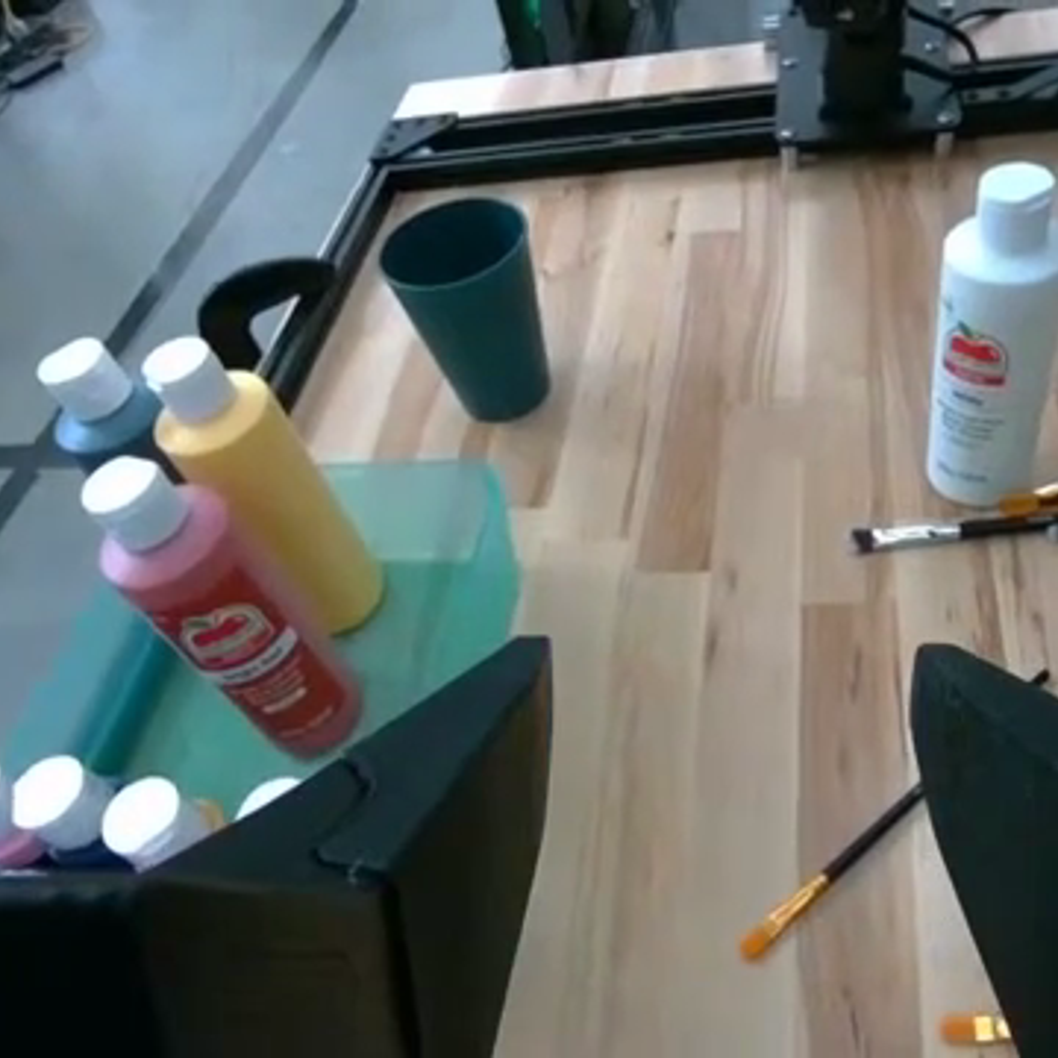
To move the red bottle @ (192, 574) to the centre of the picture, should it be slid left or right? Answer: right
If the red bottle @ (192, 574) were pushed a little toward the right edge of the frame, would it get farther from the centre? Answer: no
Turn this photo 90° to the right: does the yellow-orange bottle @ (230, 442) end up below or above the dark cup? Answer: above
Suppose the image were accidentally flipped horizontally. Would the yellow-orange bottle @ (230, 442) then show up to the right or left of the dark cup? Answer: right
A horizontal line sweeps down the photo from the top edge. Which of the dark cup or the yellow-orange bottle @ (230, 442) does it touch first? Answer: the dark cup
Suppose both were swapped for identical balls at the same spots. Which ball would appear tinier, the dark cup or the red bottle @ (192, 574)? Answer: the dark cup
